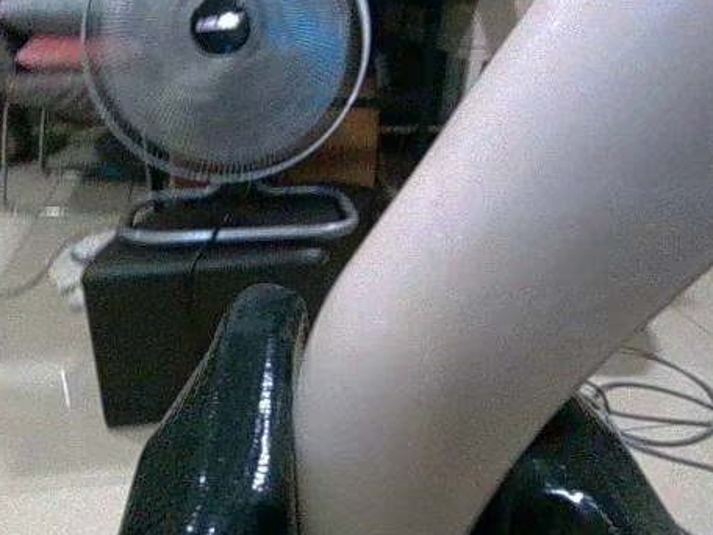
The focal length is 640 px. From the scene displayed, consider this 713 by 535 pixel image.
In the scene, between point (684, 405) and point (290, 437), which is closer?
point (290, 437)

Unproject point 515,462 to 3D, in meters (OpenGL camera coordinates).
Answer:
(0.015, -0.019, -0.062)

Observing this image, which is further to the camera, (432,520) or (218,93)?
(218,93)

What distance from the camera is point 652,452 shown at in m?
1.011

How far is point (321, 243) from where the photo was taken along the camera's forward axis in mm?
972

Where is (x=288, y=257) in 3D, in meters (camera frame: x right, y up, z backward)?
(-0.103, 0.015, -0.935)

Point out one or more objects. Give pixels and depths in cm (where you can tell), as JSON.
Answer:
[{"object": "fan", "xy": [222, 33], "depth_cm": 88.7}, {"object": "dustpan handle", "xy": [543, 247]}]

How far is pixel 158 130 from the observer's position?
909 mm

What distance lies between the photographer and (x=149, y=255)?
90.8cm

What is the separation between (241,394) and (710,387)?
128.6cm

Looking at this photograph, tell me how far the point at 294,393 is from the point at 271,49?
0.916 m

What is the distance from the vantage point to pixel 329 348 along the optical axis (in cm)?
6.3

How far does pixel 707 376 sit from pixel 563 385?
1299mm

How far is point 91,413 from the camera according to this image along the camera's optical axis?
1009mm

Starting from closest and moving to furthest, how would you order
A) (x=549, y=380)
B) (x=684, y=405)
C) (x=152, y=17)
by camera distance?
1. (x=549, y=380)
2. (x=152, y=17)
3. (x=684, y=405)

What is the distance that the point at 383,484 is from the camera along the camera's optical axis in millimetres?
61

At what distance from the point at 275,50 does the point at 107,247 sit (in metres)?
0.389

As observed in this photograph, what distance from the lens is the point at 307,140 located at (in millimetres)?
935
